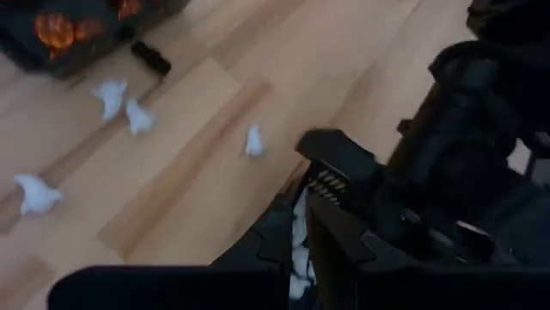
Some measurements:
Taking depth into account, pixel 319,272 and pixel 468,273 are 2 inches apart.
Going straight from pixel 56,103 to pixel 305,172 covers 8 inches.
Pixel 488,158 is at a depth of 6 inches.
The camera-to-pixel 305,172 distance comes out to 11 inches.
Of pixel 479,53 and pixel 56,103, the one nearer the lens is pixel 479,53.
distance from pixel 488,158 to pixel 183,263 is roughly 9 inches
